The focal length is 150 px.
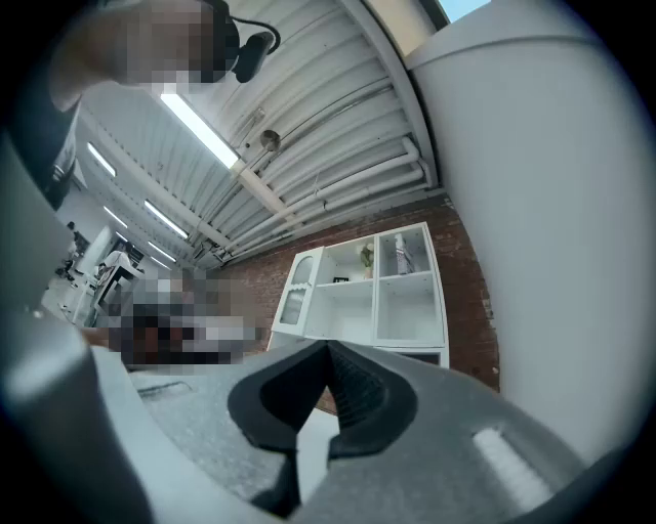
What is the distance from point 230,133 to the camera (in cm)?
136.0

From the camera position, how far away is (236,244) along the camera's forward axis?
293.5cm

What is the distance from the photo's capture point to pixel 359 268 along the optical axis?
46.95 inches

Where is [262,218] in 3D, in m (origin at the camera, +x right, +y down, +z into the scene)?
(-1.194, -0.753, 2.634)

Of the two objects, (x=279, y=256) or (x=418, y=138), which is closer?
(x=418, y=138)

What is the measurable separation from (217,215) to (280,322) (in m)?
2.996

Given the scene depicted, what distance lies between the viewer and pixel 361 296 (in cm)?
100.8

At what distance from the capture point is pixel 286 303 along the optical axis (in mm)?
1092

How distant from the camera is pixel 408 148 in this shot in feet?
3.435

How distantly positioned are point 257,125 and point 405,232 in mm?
1850

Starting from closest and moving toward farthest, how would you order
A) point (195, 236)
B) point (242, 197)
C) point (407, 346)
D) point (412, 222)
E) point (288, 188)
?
point (407, 346) → point (412, 222) → point (288, 188) → point (242, 197) → point (195, 236)

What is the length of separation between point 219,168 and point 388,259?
2606 millimetres

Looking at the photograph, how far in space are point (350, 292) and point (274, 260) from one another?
1718mm

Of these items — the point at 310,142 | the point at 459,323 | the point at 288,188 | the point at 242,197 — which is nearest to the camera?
the point at 459,323

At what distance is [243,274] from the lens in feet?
9.383

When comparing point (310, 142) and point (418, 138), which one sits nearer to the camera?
point (418, 138)

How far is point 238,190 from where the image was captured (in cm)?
218.5

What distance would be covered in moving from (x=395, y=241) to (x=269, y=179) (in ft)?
6.096

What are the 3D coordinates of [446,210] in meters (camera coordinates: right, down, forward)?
(0.994, -0.421, 1.094)

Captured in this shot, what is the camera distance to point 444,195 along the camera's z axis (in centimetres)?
117.8

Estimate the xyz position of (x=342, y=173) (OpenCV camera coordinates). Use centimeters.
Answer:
(16.1, -99.6, 164.1)

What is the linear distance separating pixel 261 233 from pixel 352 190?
5.716 feet

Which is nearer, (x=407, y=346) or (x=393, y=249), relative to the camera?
(x=407, y=346)
